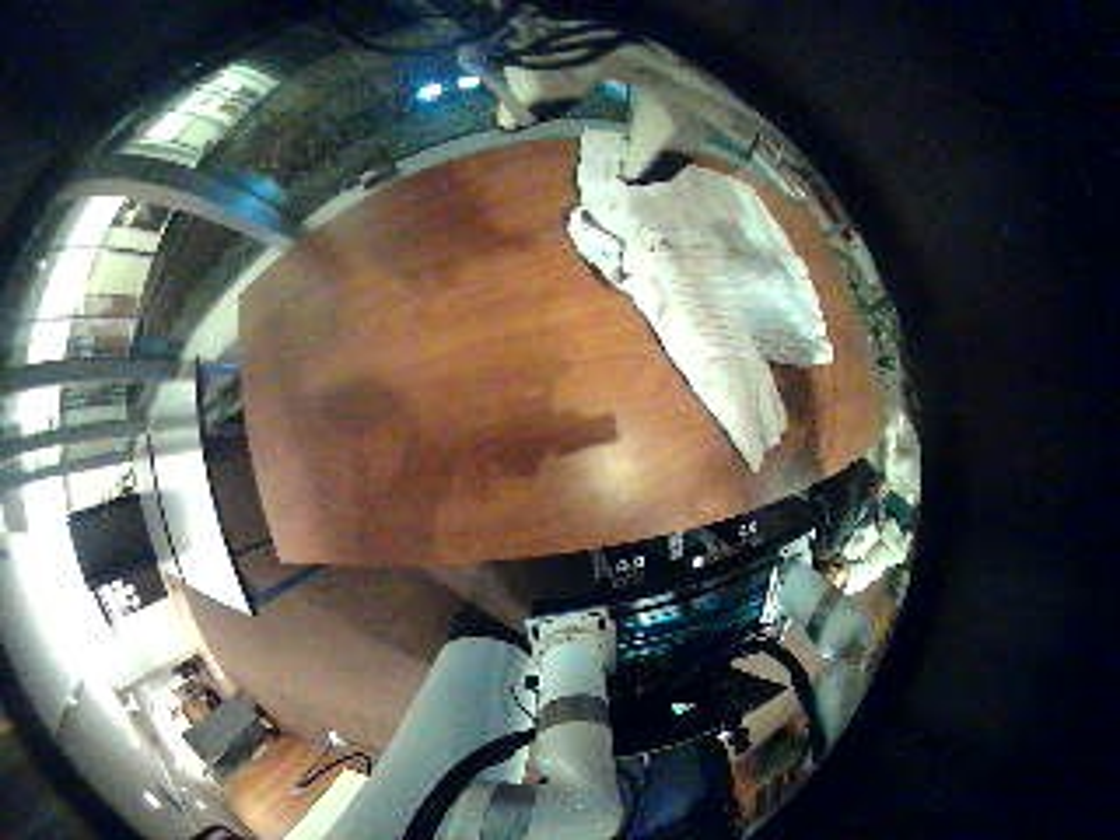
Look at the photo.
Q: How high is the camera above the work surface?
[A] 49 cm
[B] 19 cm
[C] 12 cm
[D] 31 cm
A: D
